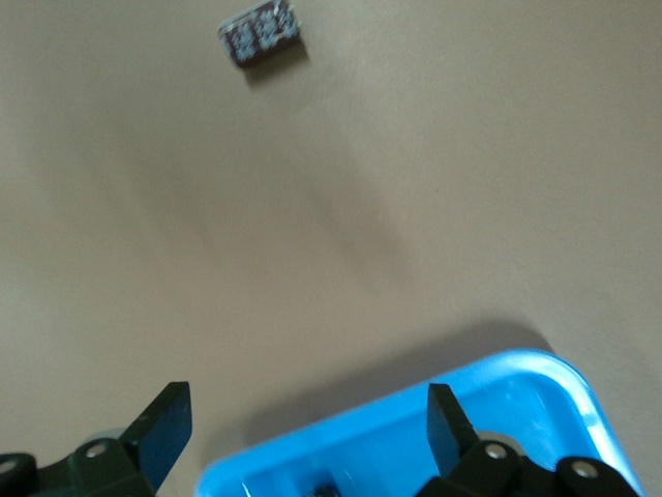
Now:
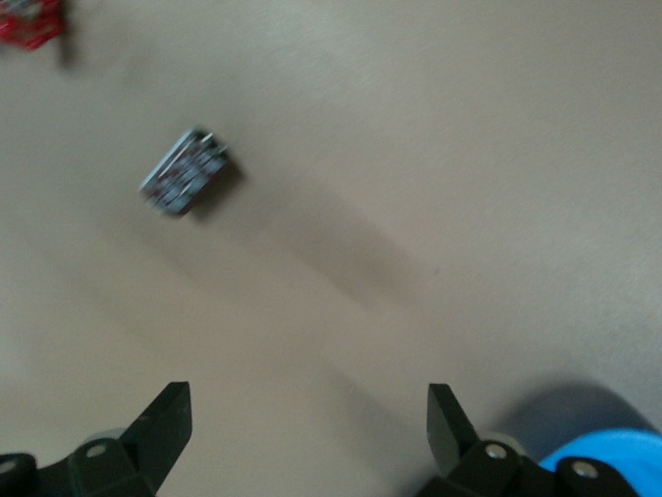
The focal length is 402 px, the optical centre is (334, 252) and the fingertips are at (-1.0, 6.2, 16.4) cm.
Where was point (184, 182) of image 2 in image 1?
[259, 34]
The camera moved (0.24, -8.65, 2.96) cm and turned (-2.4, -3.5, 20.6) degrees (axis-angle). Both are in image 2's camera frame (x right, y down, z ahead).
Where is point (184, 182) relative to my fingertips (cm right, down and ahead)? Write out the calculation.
In image 1: (259, 34)
Lens distortion: small
Without the rotation = (259, 34) rotated by (2.4, 3.5, -20.6) degrees = (207, 52)
Shift in y = 52 - 182 = -130 px
Pixels from centre = 52 - 252 = -200 px
Depth = (focal length * move down - pixels from centre * move ahead) / shift = (402 * (-8.65) - (-200) * 2.96) / (-130) = (-3477.3 - (-592)) / (-130) = -2885.3 / (-130) = 22.2 cm
Right of the camera = (x - centre x) * depth / focal length = (184 - 334) * 22.2 / 402 = -8.3 cm
Down from the camera = (y - centre y) * depth / focal length = (182 - 252) * 22.2 / 402 = -3.9 cm
Offset = (right, down, depth) - fingertips = (-8.3, -3.9, 22.2) - (-1.0, 6.2, 16.4) = (-7.3, -10.1, 5.8) cm
Would the fingertips close on that exact spot? no
